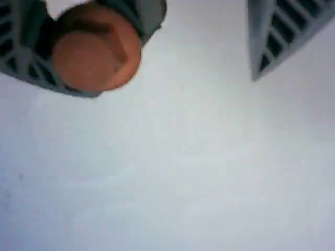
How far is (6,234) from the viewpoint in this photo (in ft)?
0.636
